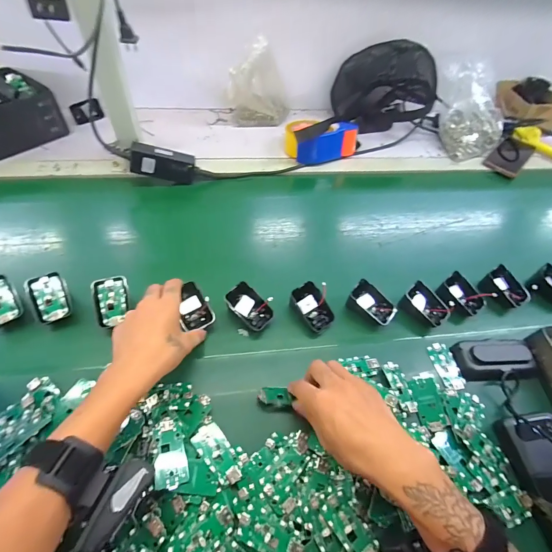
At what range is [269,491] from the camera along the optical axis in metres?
0.336

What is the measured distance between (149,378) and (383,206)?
0.735 meters

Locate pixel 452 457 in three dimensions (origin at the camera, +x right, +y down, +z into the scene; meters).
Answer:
(0.206, 0.212, 0.376)

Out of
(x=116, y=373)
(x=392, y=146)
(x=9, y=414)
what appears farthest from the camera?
(x=392, y=146)

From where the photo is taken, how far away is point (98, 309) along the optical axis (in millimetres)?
436

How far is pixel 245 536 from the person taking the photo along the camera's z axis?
309 millimetres

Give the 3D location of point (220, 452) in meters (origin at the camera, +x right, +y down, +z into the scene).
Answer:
(-0.061, 0.192, 0.352)

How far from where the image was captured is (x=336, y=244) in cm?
90.0

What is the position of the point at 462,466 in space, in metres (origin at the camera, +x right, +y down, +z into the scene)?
(0.215, 0.219, 0.371)

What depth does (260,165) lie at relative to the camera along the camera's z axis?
0.698 metres

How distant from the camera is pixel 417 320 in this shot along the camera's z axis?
48.4 centimetres

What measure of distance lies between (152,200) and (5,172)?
0.280m

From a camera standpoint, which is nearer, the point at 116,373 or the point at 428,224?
the point at 116,373

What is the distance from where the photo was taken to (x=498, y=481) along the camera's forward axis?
0.368 metres

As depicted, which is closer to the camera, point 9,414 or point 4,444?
point 4,444

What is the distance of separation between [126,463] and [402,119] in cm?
92.4

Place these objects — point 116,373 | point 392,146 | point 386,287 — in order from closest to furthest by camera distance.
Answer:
point 116,373
point 386,287
point 392,146

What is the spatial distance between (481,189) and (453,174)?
0.075 metres

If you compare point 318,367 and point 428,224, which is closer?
point 318,367

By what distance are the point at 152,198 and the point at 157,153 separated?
10.5cm

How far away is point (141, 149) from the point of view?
58.4 cm

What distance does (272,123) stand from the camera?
79.7 centimetres

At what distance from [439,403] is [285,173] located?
0.524 meters
